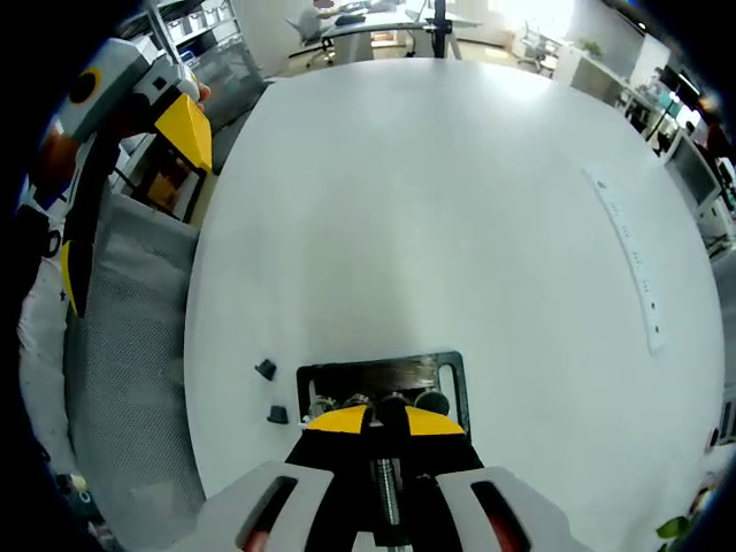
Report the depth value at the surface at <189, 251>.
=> The surface at <189, 251> appears at a camera distance of 25.6 cm.
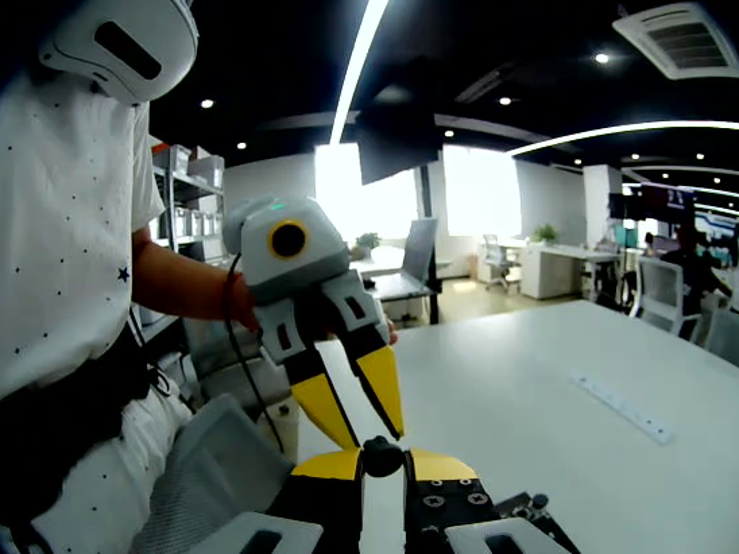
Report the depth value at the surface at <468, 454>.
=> The surface at <468, 454> appears at a camera distance of 35.0 cm.
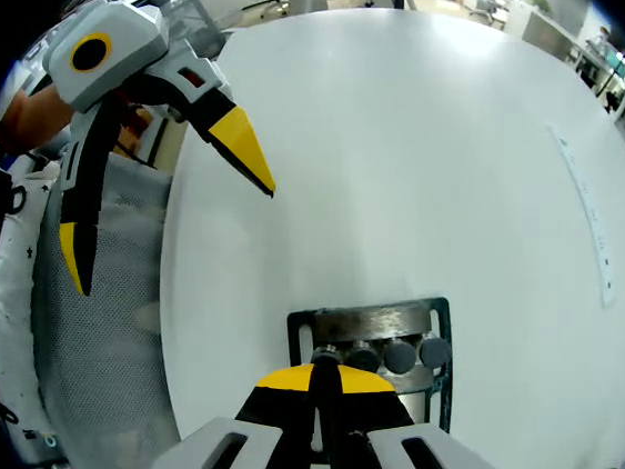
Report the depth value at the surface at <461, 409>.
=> The surface at <461, 409> appears at a camera distance of 13.9 cm.
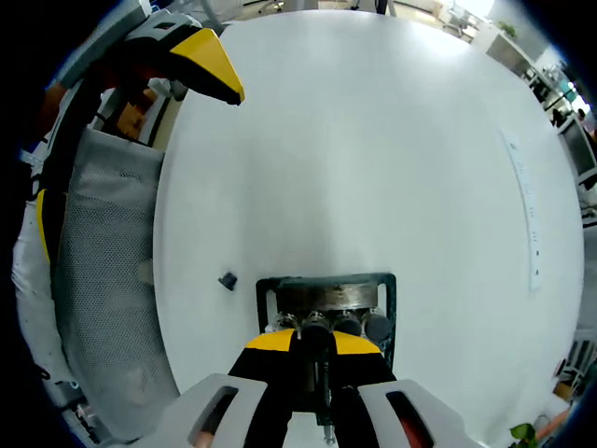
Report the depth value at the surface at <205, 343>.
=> The surface at <205, 343> appears at a camera distance of 19.1 cm.
